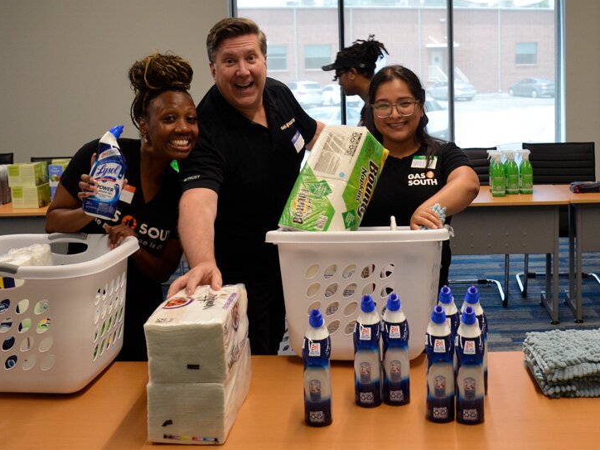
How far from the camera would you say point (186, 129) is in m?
1.88

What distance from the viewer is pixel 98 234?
6.26 ft

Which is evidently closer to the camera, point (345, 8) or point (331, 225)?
point (331, 225)

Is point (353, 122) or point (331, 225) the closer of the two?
point (331, 225)

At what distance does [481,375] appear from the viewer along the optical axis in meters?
1.37

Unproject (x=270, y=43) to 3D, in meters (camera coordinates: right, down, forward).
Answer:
(-0.31, -1.88, 7.46)

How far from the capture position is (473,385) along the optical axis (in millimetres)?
1370

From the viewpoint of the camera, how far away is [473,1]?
7.42m

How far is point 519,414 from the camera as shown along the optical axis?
56.6 inches

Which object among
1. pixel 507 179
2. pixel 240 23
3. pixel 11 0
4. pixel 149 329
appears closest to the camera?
pixel 149 329

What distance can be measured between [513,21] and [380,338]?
22.3ft

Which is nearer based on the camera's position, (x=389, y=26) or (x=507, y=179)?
(x=507, y=179)

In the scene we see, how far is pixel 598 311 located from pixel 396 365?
12.4 feet

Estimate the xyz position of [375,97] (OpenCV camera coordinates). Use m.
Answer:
(0.22, -0.38, 2.16)

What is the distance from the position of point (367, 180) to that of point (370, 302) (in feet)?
1.29

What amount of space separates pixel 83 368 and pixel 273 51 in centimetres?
634

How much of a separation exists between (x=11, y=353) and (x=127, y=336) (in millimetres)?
555

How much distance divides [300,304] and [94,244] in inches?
24.9

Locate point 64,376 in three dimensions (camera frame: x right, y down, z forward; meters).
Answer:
(-0.51, 0.33, 1.55)

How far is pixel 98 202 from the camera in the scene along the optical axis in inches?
67.8

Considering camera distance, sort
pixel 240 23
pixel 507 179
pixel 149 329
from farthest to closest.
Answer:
pixel 507 179
pixel 240 23
pixel 149 329

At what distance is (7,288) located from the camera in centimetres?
149

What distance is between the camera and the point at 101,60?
7151mm
